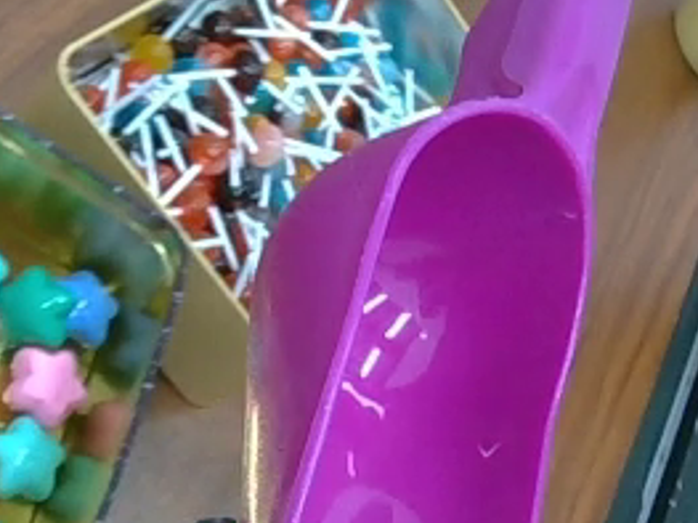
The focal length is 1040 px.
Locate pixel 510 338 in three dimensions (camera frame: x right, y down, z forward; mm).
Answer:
(29, 14, 184)

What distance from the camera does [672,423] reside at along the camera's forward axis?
53.0 cm

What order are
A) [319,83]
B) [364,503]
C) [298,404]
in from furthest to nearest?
[319,83]
[364,503]
[298,404]

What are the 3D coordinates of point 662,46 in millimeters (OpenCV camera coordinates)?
(196, -133, 673)

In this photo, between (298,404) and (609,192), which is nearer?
(298,404)

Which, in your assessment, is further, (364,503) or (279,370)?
(364,503)

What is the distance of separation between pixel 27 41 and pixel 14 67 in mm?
13

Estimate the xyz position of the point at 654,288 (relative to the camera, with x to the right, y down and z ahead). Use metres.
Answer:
(0.164, 0.015, 0.563)

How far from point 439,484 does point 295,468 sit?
2.21 inches

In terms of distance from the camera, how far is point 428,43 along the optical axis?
45.4cm

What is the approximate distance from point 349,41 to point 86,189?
182mm

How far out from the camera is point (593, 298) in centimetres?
52.2

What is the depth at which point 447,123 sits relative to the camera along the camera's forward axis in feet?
0.53

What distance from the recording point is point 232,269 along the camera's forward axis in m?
0.35

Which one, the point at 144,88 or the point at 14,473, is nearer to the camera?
the point at 14,473

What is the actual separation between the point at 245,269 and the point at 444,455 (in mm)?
186

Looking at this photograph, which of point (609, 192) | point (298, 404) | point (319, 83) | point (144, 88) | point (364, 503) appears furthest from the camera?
point (609, 192)

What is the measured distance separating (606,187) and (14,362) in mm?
367

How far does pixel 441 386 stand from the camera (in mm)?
183

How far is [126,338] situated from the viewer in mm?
296

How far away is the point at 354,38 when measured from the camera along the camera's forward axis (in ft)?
1.45

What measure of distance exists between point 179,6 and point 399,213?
8.30 inches

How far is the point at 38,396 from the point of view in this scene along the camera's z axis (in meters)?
0.28
